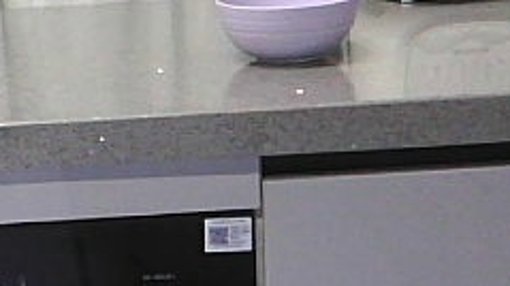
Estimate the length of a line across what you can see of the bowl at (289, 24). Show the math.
Real size ≈ 11.6 cm
Endpoints: (222, 24), (353, 24)
Size in the image = 353 - 222 = 131 px
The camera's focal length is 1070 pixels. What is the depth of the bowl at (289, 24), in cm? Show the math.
Depth = focal length * real size / size in the image = 1070 * 11.6 / 131 = 94.7 cm
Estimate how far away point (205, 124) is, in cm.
84.2
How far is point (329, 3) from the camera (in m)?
0.935
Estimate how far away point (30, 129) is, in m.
0.844
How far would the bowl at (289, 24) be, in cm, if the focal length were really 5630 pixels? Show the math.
Depth = focal length * real size / size in the image = 5630 * 11.6 / 131 = 498.5 cm
